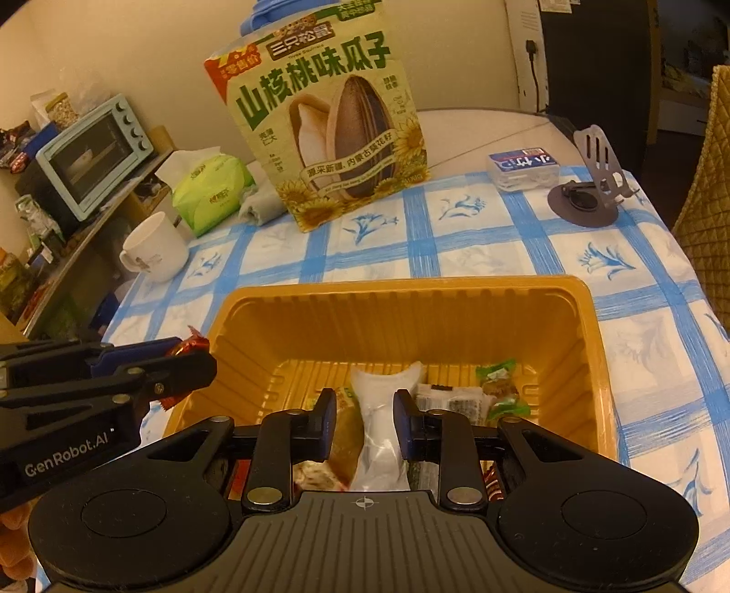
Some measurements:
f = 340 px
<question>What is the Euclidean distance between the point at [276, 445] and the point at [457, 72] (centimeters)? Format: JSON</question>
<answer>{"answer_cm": 108.6}</answer>
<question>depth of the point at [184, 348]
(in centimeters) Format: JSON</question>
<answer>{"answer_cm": 15.1}</answer>
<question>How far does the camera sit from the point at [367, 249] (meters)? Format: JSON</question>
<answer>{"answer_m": 0.363}</answer>
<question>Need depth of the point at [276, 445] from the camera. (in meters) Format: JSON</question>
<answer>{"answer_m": 0.075}</answer>
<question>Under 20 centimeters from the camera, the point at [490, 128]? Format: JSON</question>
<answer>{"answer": false}</answer>
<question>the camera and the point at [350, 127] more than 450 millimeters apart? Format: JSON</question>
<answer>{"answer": false}</answer>
